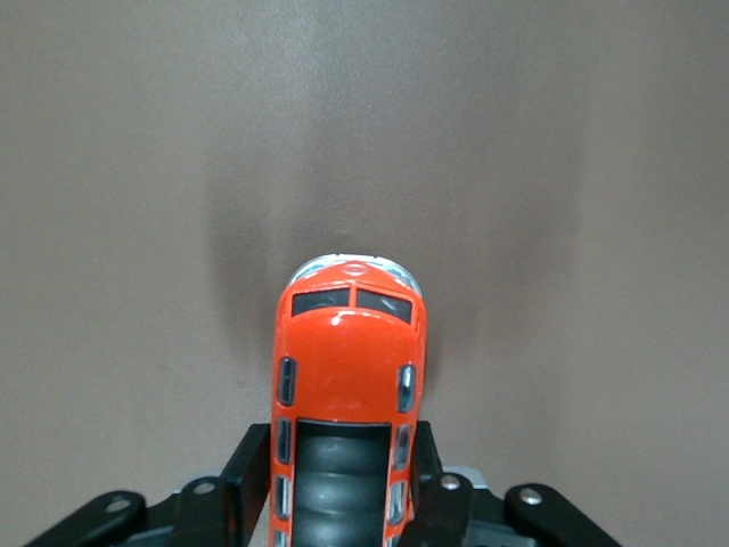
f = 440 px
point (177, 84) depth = 6.2 inches
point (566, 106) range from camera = 6.4 inches
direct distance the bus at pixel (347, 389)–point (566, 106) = 5.1 inches
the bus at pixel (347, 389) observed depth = 5.0 inches
